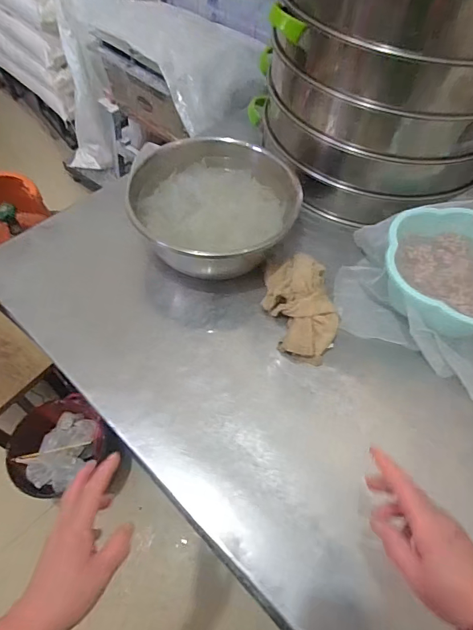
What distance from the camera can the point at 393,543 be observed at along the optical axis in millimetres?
359

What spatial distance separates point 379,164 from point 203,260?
0.44m

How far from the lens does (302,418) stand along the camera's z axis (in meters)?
0.65

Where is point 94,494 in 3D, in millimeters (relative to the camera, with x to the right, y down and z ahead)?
(-137, 173, 388)

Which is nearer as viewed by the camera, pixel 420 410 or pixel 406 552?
pixel 406 552

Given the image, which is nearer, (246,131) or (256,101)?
(256,101)

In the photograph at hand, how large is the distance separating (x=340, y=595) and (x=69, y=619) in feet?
1.20

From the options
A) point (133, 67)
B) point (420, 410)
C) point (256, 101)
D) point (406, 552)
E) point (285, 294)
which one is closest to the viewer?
point (406, 552)

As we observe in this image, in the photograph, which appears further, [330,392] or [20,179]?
[20,179]

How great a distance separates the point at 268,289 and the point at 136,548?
88.6cm

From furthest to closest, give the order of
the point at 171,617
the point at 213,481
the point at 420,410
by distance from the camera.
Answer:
the point at 171,617 → the point at 420,410 → the point at 213,481

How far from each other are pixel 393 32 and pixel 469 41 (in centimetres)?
12.6

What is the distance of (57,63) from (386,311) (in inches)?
68.72

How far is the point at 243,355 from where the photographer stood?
28.06 inches

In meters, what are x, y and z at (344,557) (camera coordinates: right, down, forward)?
(0.150, 0.337, 0.558)

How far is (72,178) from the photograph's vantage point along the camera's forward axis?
2048 mm

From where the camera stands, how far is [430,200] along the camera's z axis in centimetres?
86.7

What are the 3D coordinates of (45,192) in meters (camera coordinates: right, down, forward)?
(-0.912, -0.588, 1.925)

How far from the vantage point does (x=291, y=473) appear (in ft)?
1.99

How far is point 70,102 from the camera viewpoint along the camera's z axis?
1849 millimetres

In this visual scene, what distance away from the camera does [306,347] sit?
708 mm

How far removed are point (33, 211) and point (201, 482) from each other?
0.89 m

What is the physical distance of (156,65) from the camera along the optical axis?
3.738ft
